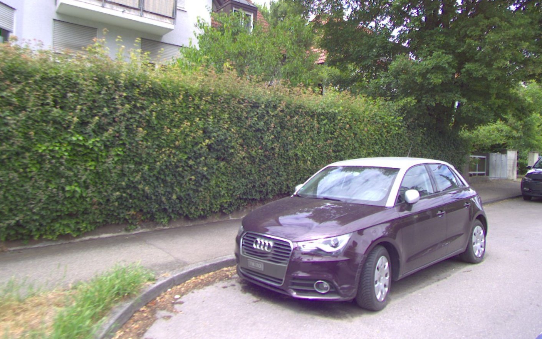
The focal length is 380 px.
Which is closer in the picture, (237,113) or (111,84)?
(111,84)

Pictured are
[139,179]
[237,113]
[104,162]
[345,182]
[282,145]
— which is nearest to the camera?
[345,182]

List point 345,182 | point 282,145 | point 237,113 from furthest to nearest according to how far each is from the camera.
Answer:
point 282,145 → point 237,113 → point 345,182

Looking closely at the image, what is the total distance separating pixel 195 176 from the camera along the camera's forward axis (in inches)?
245

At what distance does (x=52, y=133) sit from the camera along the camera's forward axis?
4802mm

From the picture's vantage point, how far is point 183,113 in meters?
6.16

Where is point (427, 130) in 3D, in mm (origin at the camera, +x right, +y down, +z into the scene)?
(4774, -1187, 12023)

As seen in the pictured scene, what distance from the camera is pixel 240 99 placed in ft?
23.4

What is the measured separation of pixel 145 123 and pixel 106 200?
123 cm

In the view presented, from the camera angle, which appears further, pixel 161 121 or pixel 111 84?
pixel 161 121

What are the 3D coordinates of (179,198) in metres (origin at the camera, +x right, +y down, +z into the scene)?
(-1.54, 0.47, 6.38)

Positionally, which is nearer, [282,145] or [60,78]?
[60,78]

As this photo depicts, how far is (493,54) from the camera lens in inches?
391

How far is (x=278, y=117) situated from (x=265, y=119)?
0.39 meters

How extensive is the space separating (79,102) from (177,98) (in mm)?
1544

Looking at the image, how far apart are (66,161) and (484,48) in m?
9.88

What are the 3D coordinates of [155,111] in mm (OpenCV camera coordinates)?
(-1796, -867, 5764)

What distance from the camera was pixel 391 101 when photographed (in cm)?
1335

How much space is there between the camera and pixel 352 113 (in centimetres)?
948

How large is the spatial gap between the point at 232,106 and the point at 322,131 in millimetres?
2505

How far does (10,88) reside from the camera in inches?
175

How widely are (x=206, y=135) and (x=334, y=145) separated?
3.44 meters

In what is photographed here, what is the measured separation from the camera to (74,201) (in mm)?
5148
